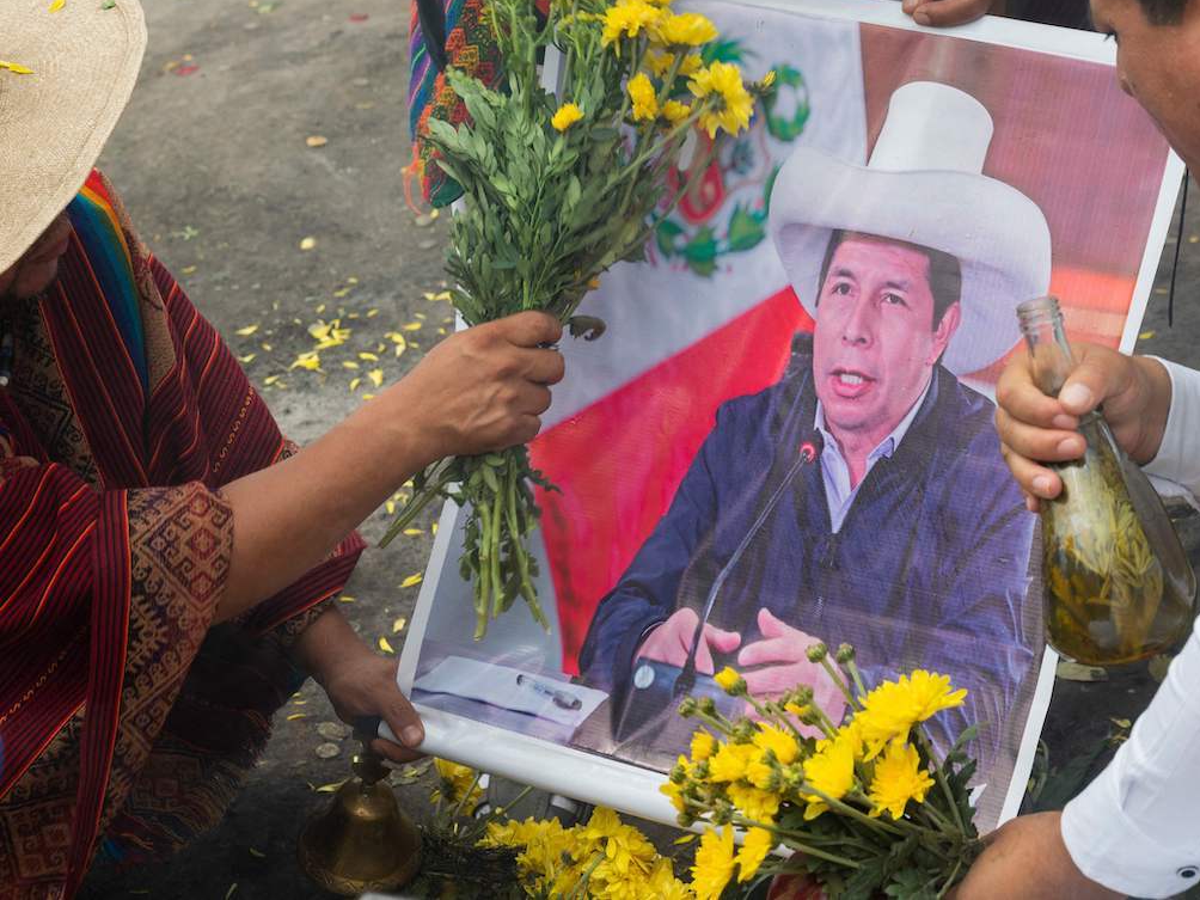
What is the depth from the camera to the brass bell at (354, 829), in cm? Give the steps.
Opposite edges: (363, 745), (363, 893)
True size across the line of sight ≈ 23.0 cm
Size in the image = 893 - 745 = 148 px
Focal length ≈ 1490 px
Distance = focal length * true size / size in the image = 1490 * 23.0 / 148 = 231.6 cm
